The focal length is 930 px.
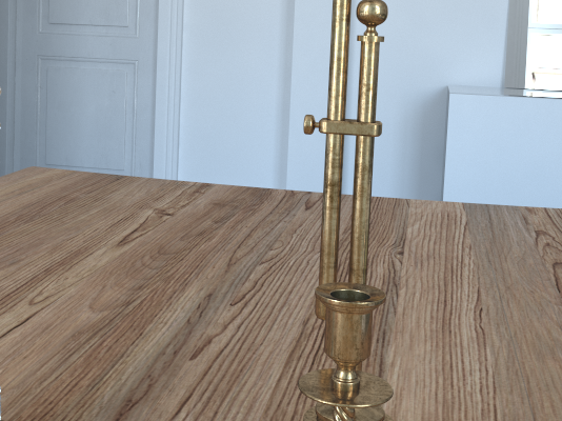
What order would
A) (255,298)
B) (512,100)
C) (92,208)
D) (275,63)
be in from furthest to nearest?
(275,63)
(512,100)
(92,208)
(255,298)

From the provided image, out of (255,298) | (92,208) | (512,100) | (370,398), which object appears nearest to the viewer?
(370,398)

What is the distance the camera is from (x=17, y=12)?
469cm

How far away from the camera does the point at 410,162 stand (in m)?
4.46

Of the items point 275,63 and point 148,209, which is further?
point 275,63

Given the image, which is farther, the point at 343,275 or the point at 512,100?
the point at 512,100

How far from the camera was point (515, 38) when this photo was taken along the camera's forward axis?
4.25m

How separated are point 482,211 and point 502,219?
0.06m

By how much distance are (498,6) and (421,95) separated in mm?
536

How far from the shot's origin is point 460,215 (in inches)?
55.9

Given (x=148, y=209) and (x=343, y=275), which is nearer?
(x=343, y=275)

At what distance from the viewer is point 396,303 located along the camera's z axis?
96 centimetres

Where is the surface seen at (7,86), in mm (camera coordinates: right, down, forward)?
(-1412, -636, 4689)

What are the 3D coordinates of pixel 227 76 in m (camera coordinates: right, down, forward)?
(-0.26, -0.66, 4.52)

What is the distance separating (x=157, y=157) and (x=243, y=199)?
323 cm

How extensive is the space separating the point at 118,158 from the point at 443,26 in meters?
1.76

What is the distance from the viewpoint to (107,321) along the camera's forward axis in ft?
2.81

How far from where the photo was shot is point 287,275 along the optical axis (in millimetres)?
1046

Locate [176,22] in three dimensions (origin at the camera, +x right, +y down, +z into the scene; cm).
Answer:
(-52, -92, 449)

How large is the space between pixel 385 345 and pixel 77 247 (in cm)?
44

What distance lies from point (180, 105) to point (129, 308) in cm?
376

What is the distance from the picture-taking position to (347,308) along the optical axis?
409 mm

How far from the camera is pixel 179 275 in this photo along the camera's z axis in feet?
3.35
